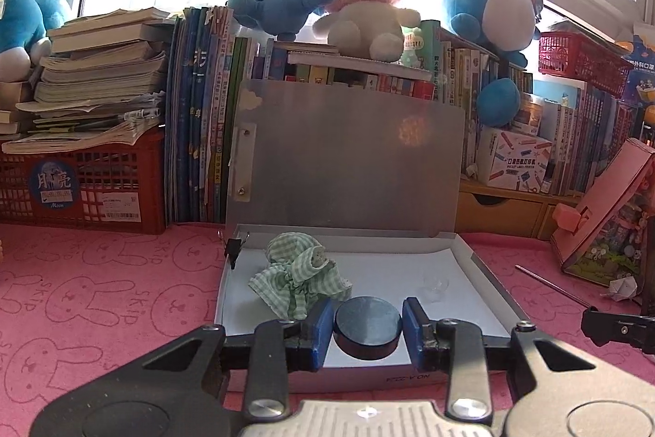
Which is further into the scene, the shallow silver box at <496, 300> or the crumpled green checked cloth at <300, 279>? The shallow silver box.
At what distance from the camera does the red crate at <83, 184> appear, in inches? 13.9 inches.
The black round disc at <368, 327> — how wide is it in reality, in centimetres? 2.6 centimetres.
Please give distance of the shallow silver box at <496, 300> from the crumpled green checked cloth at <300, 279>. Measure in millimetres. 225 millimetres.
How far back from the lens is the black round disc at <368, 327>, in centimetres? 12.9 centimetres.
